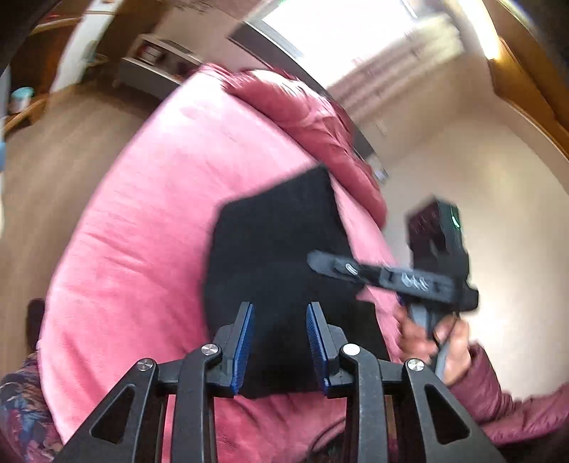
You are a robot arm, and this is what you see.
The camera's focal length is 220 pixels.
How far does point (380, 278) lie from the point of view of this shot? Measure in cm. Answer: 18.8 cm
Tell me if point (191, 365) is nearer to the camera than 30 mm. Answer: nope
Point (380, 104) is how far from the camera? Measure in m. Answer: 1.673 m
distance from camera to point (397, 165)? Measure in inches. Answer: 97.3 in
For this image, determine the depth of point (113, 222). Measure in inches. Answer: 7.6 in
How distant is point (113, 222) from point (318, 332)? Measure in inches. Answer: 9.2 in
